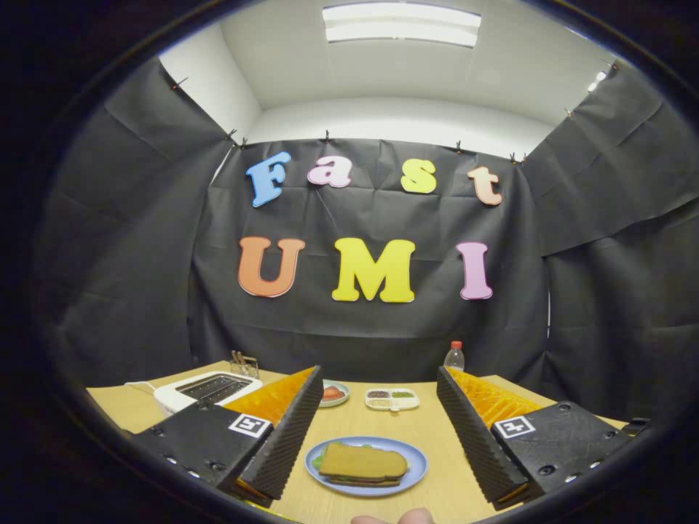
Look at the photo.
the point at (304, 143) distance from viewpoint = 120.7 centimeters
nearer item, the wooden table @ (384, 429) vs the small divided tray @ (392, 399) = the wooden table
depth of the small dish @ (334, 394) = 61.3 centimeters
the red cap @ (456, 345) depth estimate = 57.4 centimeters
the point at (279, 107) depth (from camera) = 167.8 centimeters
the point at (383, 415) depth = 48.9 centimeters
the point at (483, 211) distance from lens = 103.0 centimeters
